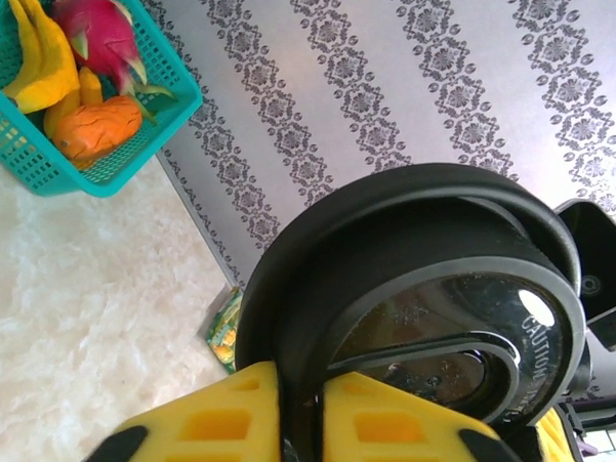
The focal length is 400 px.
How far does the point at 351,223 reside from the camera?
8.2cm

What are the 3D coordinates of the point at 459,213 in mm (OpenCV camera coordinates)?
(31, -4, 84)

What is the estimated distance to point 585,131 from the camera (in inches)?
22.68

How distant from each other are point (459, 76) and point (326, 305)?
0.616 m

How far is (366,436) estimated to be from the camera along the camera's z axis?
0.237 feet

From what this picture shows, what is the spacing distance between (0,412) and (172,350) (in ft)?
0.732

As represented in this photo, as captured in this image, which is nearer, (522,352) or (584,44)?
(522,352)

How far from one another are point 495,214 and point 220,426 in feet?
0.232

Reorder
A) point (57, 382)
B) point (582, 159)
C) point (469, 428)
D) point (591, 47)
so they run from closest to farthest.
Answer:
1. point (469, 428)
2. point (57, 382)
3. point (591, 47)
4. point (582, 159)

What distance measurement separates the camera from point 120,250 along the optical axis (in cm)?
55.0

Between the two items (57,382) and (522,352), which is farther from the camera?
(57,382)

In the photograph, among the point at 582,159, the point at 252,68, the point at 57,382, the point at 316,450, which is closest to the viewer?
the point at 316,450

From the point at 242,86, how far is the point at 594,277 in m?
0.639

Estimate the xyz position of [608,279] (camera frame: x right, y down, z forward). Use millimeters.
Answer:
(119, 19, 160)

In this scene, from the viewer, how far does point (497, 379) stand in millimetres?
97

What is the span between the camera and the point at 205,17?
2.206 feet

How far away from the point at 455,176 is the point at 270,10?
0.660 m

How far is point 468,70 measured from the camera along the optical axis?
1.942 ft

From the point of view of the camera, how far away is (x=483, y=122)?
61.0 centimetres

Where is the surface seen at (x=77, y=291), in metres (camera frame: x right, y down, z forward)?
(-0.276, 0.072, 0.472)

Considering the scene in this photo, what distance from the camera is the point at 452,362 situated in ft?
0.315

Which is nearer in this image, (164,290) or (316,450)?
(316,450)

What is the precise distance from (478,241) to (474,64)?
0.602 m
